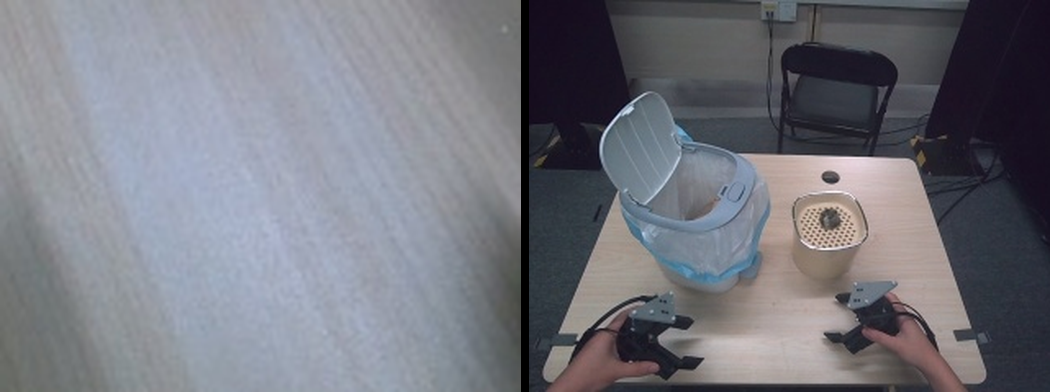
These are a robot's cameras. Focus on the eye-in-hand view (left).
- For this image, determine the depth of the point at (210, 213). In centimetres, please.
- Depth: 10.9 centimetres.
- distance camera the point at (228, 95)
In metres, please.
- It's about 0.116 metres away.
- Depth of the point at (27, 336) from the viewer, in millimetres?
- I'd say 99 millimetres.
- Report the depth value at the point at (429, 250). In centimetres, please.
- It's 11.0 centimetres away.
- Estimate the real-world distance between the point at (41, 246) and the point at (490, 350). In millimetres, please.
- Best guess: 60 millimetres.
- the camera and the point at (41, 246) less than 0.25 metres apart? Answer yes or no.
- Yes.
